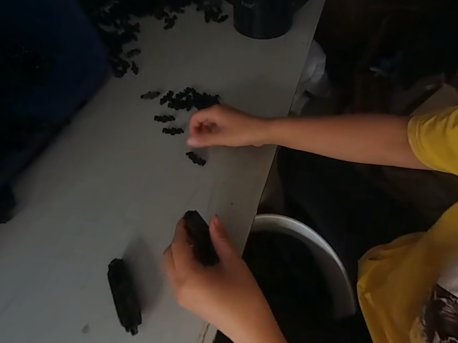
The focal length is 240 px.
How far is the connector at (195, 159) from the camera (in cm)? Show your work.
Edges: (186, 152), (204, 165)
Actual span ≈ 3.6 cm
Apparent span = √((204 - 186)² + (165 - 152)²) = 22 px
Depth = focal length × actual span / apparent span = 240 × 3.6 / 22 = 39.3 cm
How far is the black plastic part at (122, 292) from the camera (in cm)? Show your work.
Edges: (115, 258), (135, 334)
Actual span ≈ 8.9 cm
Apparent span = √((135 - 115)² + (334 - 258)²) = 79 px
Depth = focal length × actual span / apparent span = 240 × 8.9 / 79 = 27.0 cm
